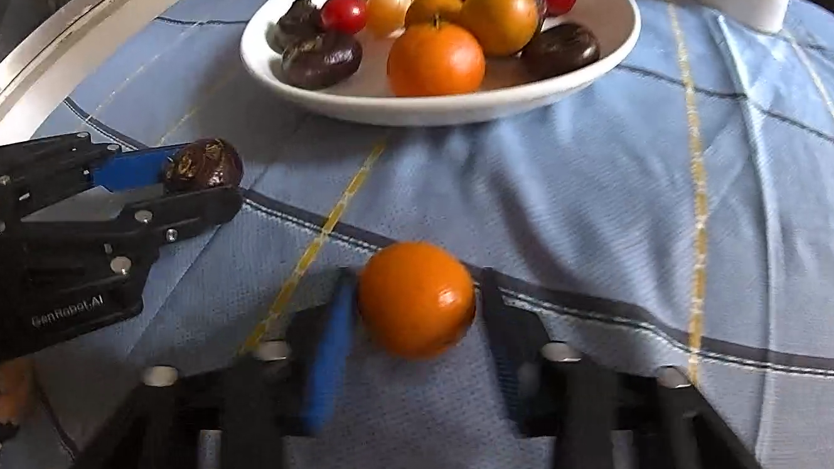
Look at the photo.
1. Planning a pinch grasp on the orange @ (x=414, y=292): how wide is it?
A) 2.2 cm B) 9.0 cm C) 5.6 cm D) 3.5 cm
D
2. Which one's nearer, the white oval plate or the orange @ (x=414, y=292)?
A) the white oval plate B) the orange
B
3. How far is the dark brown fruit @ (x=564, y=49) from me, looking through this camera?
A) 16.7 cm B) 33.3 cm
A
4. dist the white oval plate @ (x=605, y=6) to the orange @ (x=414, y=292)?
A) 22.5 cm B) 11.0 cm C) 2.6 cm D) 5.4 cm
A
